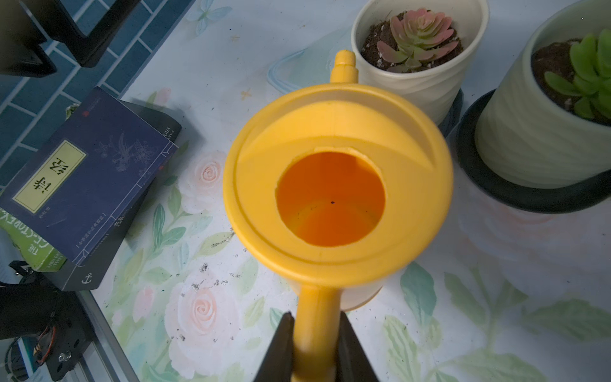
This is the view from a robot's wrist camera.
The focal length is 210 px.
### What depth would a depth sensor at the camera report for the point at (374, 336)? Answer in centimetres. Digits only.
21.2

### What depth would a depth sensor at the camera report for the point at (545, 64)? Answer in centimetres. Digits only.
16.1

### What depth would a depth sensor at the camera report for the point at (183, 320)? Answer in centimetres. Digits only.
27.3

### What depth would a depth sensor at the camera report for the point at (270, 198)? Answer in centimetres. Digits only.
7.9

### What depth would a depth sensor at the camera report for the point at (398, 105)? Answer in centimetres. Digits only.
9.0

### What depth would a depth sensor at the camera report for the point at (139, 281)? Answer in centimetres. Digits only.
30.9

